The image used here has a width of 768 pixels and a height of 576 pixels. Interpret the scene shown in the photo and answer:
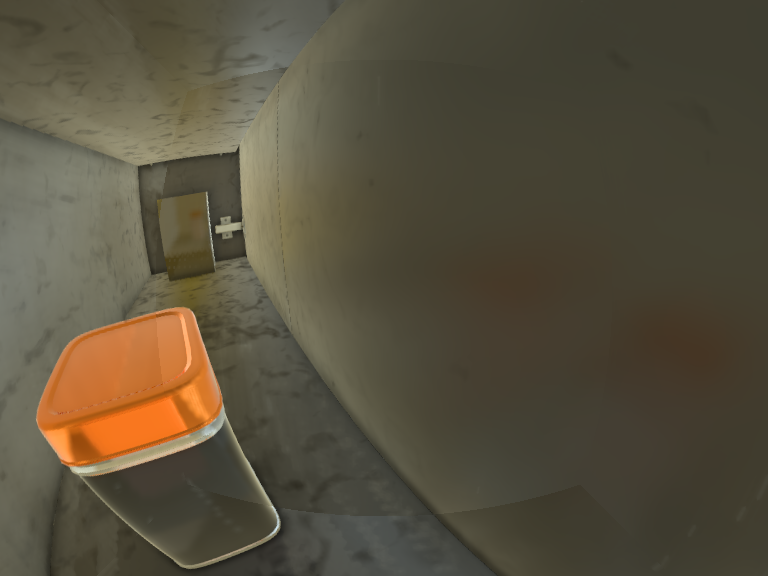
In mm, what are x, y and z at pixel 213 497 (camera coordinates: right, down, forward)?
(-70, 86, 83)

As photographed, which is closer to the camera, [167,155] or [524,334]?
[524,334]

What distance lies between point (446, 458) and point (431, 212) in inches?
4.23

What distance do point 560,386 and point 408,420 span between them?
92 mm

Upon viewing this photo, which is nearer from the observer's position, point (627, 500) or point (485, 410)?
point (627, 500)

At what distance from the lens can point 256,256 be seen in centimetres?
51.4

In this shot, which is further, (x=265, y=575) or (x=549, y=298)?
(x=265, y=575)

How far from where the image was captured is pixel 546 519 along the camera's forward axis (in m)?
0.07

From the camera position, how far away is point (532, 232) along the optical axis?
67 millimetres

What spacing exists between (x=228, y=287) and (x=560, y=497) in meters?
0.54

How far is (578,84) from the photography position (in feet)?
0.15

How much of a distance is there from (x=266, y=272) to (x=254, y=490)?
37.4 cm

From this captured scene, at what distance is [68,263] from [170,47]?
264 millimetres

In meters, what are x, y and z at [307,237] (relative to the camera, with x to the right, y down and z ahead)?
(-0.060, -0.039, 0.220)

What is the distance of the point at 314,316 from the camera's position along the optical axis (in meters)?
0.24

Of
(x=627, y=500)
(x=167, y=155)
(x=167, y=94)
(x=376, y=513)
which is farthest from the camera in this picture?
(x=167, y=155)

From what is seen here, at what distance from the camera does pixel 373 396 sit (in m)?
0.17

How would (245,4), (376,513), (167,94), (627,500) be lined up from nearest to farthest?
(627,500) → (245,4) → (376,513) → (167,94)

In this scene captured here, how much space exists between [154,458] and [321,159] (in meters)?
0.18

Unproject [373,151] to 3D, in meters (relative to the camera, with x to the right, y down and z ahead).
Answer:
(-0.005, -0.061, 0.121)

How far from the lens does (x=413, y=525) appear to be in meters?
0.12

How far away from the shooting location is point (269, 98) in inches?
10.99

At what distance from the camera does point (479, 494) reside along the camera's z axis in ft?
0.33
